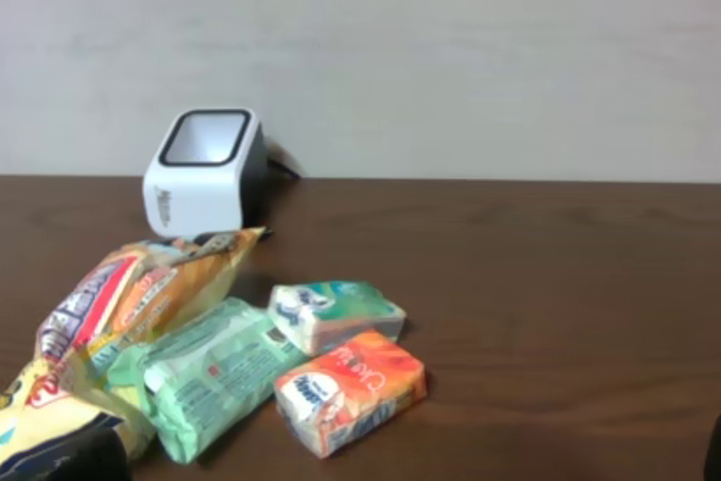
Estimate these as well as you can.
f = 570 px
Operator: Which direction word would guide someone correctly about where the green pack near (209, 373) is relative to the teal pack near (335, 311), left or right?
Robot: left
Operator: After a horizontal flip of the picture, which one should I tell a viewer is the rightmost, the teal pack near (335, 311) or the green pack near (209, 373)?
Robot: the green pack
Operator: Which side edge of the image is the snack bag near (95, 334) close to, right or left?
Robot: left
